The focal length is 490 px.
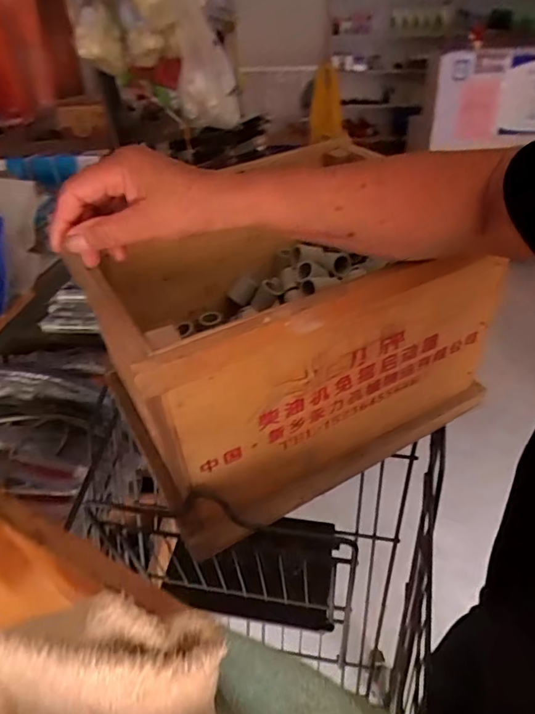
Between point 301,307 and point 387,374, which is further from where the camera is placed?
point 387,374

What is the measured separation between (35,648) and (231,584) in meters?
0.508

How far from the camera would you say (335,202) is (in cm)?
35.0

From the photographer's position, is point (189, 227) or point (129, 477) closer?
point (189, 227)

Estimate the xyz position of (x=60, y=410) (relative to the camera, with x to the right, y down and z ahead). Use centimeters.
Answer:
(-50.3, 13.1, 118.3)

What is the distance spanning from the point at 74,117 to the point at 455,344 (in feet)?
3.434

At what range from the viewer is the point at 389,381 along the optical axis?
50.6 centimetres

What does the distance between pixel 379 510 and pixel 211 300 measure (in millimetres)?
386

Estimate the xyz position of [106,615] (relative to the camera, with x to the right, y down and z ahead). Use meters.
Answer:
(-0.070, 0.113, 0.214)

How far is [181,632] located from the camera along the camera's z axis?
0.218 meters

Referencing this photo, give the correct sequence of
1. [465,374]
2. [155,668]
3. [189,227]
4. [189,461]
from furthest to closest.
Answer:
[465,374] → [189,461] → [189,227] → [155,668]

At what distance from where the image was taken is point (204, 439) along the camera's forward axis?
1.370 feet

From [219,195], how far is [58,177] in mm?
850

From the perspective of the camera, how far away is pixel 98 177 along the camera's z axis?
321 millimetres

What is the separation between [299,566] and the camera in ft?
2.220

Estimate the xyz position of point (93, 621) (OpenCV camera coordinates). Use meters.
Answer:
(-0.076, 0.116, 0.213)

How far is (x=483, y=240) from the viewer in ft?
1.283

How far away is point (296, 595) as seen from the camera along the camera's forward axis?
2.139ft

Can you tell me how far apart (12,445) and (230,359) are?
81.1 centimetres

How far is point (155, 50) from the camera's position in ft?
2.888

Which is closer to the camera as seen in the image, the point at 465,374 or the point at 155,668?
the point at 155,668

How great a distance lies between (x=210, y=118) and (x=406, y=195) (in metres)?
0.745

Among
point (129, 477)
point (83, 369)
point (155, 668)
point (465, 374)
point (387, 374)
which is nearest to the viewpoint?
point (155, 668)
